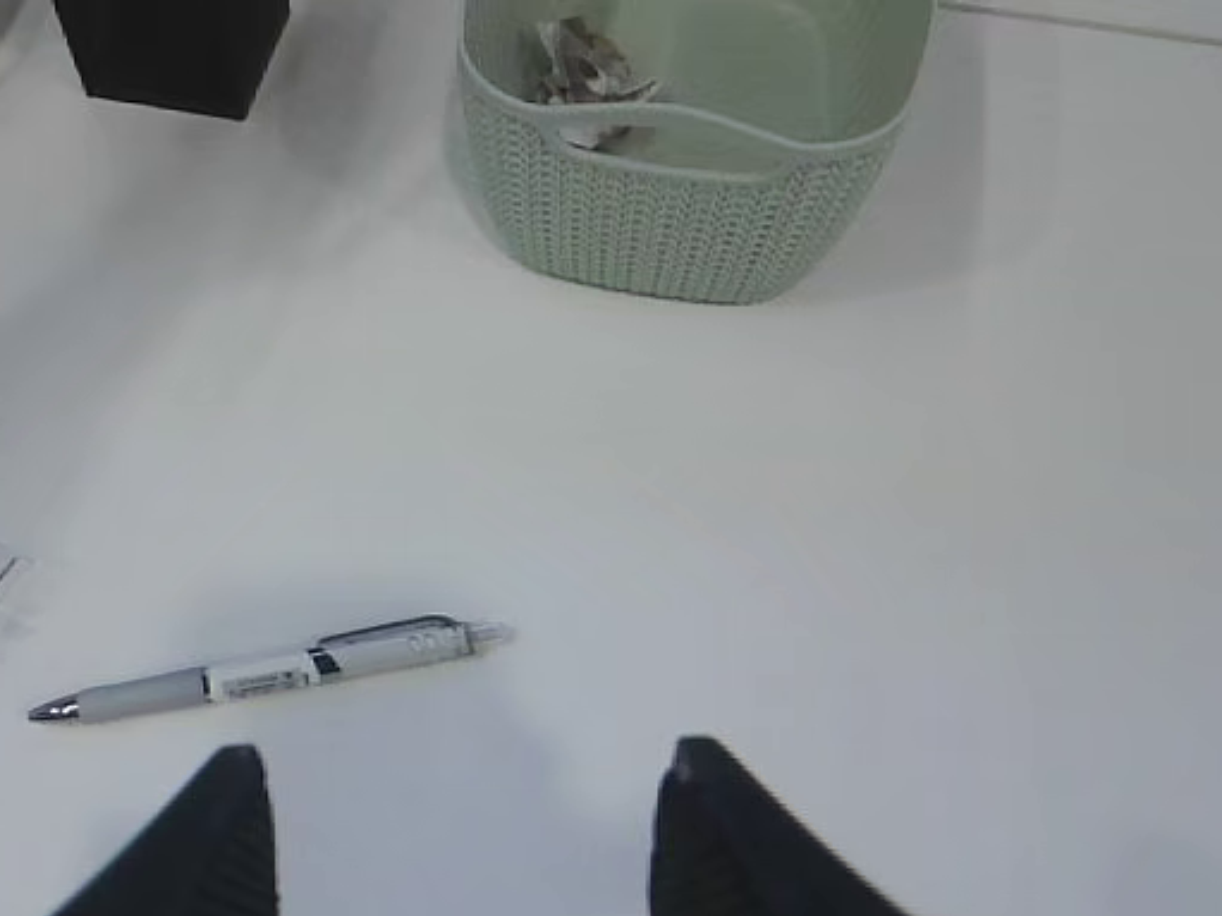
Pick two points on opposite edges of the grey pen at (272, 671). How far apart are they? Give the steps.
Physical size ≈ 14.8 cm
Edges: (32, 719), (499, 626)
Apparent size = √((499 - 32)² + (719 - 626)²) = 476 px
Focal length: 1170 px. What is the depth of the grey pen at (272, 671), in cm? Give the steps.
Depth = focal length × physical size / apparent size = 1170 × 14.8 / 476 = 36.4 cm
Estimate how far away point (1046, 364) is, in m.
0.429
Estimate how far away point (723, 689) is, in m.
0.371
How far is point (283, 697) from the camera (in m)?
0.372
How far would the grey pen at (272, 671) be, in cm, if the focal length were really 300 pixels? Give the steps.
Depth = focal length × physical size / apparent size = 300 × 14.8 / 476 = 9.3 cm
